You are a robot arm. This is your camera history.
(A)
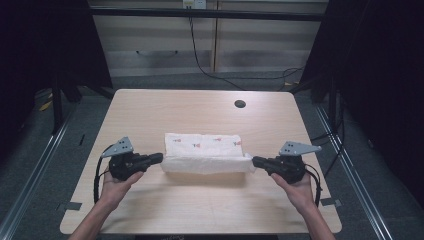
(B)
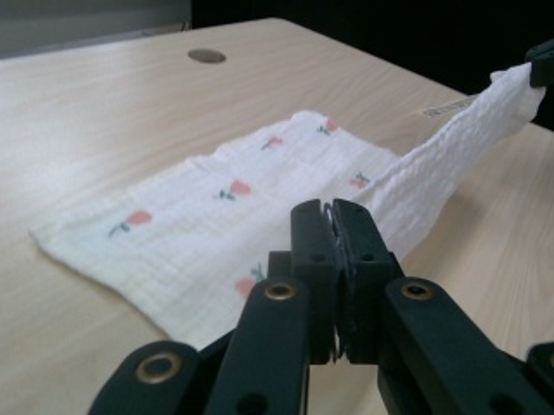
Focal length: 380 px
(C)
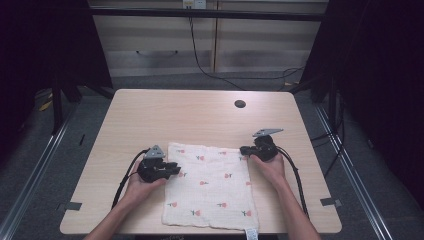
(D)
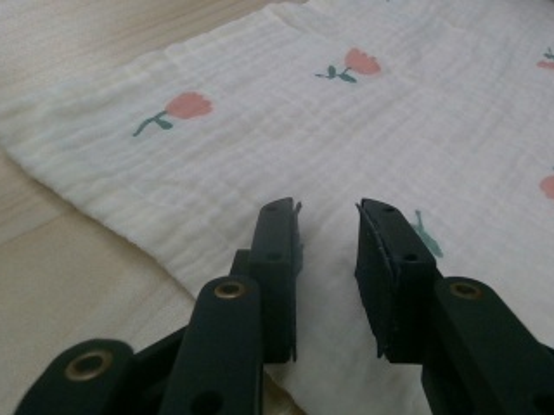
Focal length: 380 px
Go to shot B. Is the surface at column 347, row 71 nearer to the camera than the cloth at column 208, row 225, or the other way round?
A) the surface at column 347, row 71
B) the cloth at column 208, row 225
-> B
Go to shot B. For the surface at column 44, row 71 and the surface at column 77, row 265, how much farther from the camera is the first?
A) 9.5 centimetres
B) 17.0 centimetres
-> B
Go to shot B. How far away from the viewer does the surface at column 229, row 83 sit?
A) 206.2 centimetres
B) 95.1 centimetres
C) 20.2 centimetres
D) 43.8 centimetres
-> D
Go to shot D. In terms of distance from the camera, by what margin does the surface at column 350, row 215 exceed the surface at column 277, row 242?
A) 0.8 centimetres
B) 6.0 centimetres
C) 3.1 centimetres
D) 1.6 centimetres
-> C
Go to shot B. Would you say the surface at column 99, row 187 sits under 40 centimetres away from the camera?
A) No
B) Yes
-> B
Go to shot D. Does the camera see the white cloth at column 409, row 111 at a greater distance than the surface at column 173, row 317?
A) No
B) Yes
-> B
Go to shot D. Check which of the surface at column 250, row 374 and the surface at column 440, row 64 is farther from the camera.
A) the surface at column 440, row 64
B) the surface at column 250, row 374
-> A
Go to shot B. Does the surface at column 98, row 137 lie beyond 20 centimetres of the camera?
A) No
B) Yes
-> B
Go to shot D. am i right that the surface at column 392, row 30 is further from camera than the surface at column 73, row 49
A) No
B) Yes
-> B
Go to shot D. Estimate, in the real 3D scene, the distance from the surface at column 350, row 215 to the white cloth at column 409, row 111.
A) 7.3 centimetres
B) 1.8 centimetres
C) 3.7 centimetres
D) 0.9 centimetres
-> A
